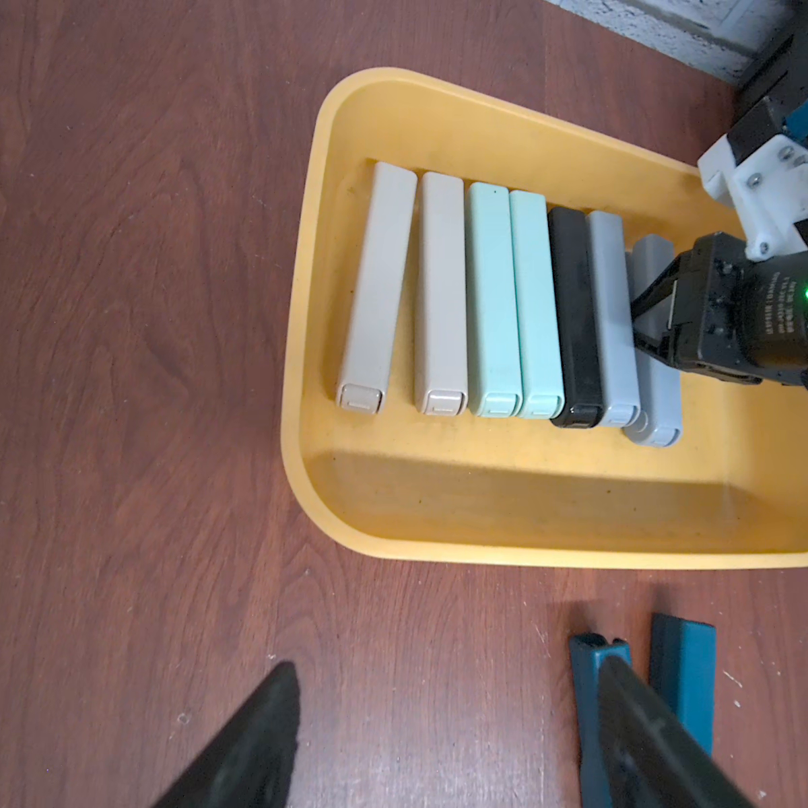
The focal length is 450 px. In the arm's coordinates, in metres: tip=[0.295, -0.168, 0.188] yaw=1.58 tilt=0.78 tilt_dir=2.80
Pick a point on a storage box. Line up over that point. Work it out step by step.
Storage box: pixel (416, 486)
Going straight down, the gripper lands at: (357, 584)
Error right in the picture ≈ 0.032 m
Error up in the picture ≈ 0.052 m
Picture right, in the arm's axes = (cos(yaw), sin(yaw)) = (cos(1.58), sin(1.58)) = (-0.009, 1.000)
Picture up, in the arm's axes = (-sin(yaw), cos(yaw)) = (-1.000, -0.009)
Move = error right · picture right + error up · picture up = 0.032 · (-0.009, 1.000) + 0.052 · (-1.000, -0.009) = (-0.052, 0.032) m
Target = tip + move = (0.295, -0.168) + (-0.052, 0.032) = (0.243, -0.136) m
Length of the move = √((-0.052)² + 0.032²) = 0.061 m
Lined up to begin with (within 0.02 m)? 0.061 ≥ 0.02, so no
